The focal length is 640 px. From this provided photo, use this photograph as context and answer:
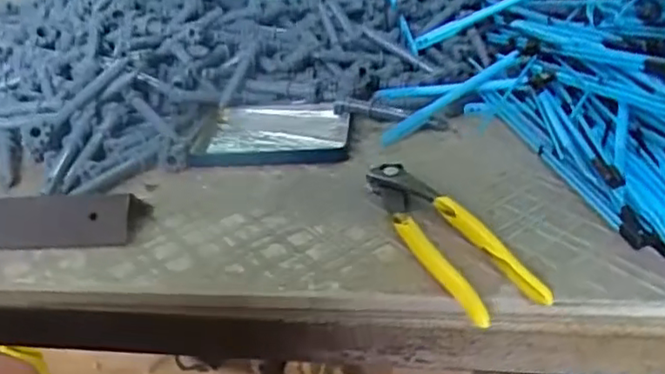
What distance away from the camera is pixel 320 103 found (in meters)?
0.560

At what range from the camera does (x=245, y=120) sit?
56.3 cm

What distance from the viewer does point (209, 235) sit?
0.423 metres

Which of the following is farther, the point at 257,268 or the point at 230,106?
the point at 230,106

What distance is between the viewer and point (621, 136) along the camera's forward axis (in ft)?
1.349

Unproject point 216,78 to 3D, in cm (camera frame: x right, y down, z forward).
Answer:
(-10.7, -10.0, 58.5)

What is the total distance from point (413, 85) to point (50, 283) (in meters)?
0.343

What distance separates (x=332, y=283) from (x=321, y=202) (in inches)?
3.71

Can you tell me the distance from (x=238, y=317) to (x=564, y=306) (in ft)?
0.608

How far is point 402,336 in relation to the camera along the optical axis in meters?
0.370

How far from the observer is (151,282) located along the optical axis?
1.251 ft

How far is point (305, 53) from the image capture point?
61.0 cm

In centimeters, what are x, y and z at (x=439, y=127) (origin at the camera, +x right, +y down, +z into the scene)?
(8.7, -4.8, 51.7)

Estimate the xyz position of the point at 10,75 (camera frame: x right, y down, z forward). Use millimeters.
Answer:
(-314, -109, 620)

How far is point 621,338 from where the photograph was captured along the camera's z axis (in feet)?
1.145

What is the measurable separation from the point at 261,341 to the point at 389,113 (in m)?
0.235

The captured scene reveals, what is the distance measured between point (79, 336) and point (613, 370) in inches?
12.84

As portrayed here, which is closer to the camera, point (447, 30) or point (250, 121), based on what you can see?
point (250, 121)

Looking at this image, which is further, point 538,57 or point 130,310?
point 538,57

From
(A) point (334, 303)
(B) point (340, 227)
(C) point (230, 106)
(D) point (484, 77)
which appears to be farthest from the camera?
(C) point (230, 106)

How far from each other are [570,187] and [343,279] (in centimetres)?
17.6

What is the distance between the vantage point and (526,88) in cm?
51.0

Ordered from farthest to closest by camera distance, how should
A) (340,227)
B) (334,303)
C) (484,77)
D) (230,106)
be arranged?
1. (230,106)
2. (484,77)
3. (340,227)
4. (334,303)
